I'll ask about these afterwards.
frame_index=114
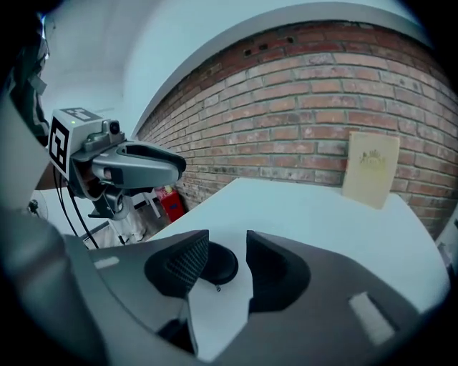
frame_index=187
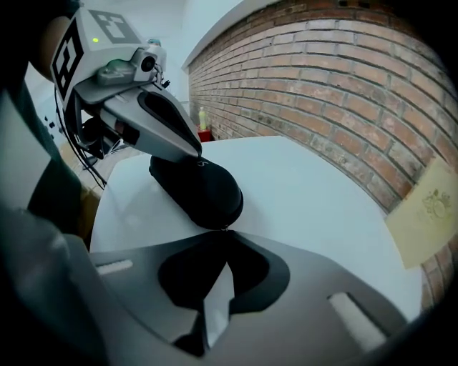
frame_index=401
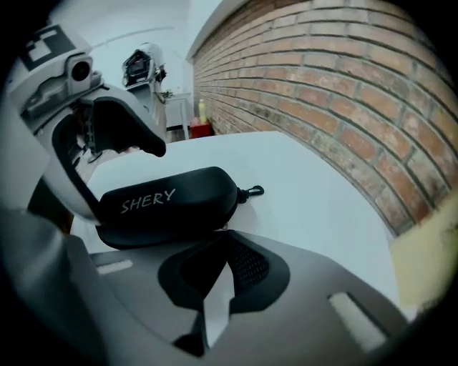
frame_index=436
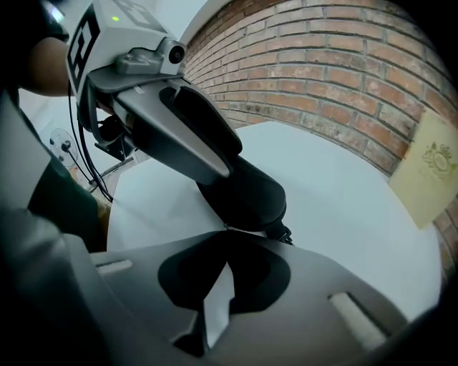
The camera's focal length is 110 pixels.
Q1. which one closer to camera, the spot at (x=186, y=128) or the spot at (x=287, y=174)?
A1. the spot at (x=186, y=128)

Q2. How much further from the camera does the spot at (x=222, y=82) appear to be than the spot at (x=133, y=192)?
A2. About 41.6 cm.

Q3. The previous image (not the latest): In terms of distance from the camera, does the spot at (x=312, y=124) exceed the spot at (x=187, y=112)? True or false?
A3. false

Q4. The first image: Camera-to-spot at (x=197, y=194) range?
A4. Its depth is about 97.9 cm.

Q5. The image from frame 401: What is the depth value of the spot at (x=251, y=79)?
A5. Somewhere near 42.7 cm.

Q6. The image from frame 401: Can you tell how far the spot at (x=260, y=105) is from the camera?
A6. 43.3 cm from the camera.

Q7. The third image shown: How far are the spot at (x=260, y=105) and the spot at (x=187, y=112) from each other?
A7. ~211.5 cm

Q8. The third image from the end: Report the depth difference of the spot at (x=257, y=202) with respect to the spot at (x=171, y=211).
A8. by 3.0 cm

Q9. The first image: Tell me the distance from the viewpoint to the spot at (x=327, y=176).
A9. Looks like 34.9 cm.

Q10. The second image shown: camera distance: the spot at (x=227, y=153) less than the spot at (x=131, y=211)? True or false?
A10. false

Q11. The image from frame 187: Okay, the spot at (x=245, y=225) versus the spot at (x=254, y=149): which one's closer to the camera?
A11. The spot at (x=245, y=225).

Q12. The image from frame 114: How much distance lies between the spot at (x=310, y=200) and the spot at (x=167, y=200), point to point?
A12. Roughly 124.6 cm in a straight line.

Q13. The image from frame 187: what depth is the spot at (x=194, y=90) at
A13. The camera is 143.7 cm from the spot at (x=194, y=90).

